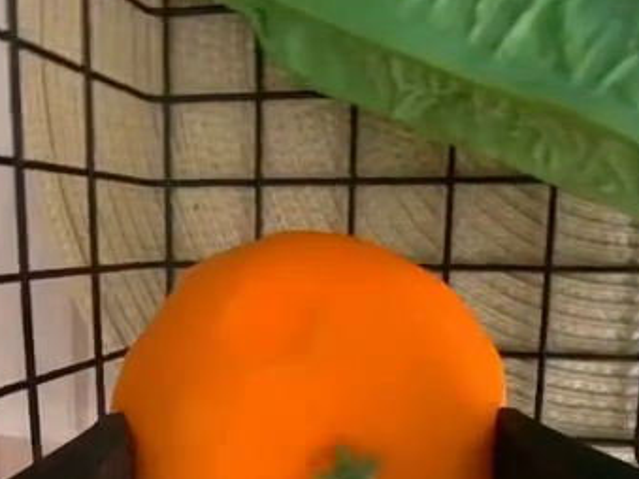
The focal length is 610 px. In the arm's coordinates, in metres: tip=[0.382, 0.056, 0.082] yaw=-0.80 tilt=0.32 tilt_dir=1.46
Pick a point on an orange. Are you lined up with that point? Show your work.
Orange: at (310, 391)
Going straight down, the gripper lands at: (317, 435)
Gap right in the image ~ 0.000 m
Gap up in the image ~ 0.011 m
Image right, in the arm's axes = (cos(yaw), sin(yaw)) = (cos(-0.80), sin(-0.80)) = (0.697, -0.717)
Image up, in the arm's axes = (-sin(yaw), cos(yaw)) = (0.717, 0.697)
Move = gap right * image right + gap up * image up = 0.000 * (0.697, -0.717) + 0.011 * (0.717, 0.697) = (0.008, 0.008) m
New position = tip + move = (0.382, 0.056) + (0.008, 0.008) = (0.390, 0.064) m
Length of the move = sqrt(0.008**2 + 0.008**2) = 0.011 m
Lined up (within 0.02 m)? 0.011 < 0.02, so yes
